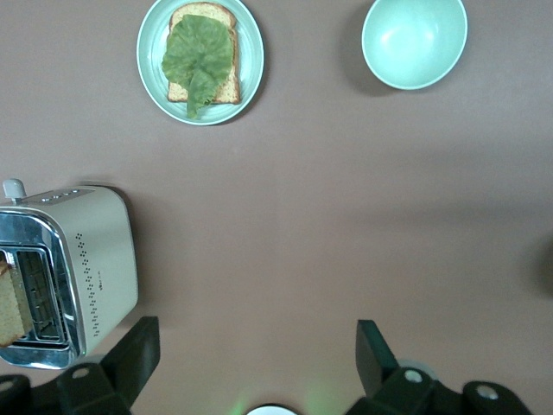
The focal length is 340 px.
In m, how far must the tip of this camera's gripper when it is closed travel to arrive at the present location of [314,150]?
0.42

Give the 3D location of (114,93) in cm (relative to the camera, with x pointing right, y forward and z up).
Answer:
(-27.7, 55.9, 19.7)

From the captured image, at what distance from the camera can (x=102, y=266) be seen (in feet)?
1.70

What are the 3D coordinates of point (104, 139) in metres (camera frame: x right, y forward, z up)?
(-0.305, 0.582, 0.125)

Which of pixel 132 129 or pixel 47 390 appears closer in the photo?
pixel 47 390

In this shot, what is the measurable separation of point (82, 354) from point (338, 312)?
421 millimetres

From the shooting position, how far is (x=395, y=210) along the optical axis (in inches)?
21.98

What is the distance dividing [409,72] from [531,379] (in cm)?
59.2

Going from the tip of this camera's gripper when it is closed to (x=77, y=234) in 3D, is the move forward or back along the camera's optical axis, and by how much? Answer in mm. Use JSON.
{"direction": "forward", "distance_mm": 307}

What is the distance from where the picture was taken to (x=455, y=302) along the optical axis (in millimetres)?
588

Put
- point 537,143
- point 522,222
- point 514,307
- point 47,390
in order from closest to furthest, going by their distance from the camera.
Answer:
point 47,390 < point 537,143 < point 522,222 < point 514,307

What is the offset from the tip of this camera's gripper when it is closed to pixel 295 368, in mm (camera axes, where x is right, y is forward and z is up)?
(42, 497, -250)

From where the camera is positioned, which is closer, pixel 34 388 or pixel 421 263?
pixel 34 388

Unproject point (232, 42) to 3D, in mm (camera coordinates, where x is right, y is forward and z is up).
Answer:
(-70, 492, 249)

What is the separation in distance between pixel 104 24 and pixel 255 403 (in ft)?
2.47

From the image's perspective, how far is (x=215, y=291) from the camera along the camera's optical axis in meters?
0.64

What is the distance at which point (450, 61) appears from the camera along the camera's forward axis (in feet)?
1.48

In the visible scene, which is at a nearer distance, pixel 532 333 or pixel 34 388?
pixel 34 388

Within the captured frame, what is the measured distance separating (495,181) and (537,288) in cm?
20.6

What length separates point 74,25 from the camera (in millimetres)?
537

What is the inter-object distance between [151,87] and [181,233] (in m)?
0.25

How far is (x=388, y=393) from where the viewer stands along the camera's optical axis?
0.10 metres

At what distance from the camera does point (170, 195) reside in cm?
59.6

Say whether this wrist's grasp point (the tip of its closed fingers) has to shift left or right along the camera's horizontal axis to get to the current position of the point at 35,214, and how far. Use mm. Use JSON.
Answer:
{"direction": "left", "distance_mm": 312}

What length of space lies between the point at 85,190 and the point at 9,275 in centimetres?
16.5

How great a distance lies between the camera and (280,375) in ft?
2.19

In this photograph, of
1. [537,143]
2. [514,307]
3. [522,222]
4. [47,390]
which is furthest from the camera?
[514,307]
